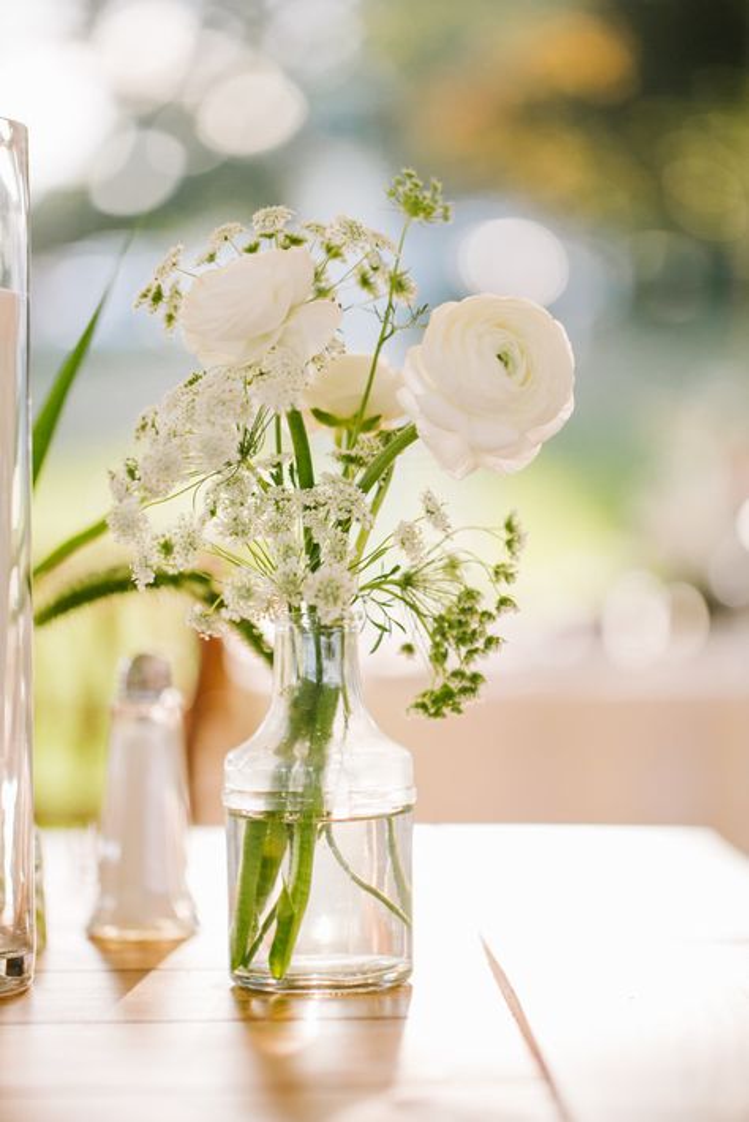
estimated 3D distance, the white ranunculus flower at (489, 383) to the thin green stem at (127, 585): 17.4 cm
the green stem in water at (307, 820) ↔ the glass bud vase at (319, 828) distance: 0.5 cm
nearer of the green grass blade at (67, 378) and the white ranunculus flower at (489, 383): the white ranunculus flower
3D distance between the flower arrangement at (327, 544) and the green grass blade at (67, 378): 15.6 cm
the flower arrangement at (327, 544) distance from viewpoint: 73.5 cm
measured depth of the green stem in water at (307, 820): 73.9 cm
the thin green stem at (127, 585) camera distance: 83.3 cm
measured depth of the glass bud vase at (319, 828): 74.0 cm
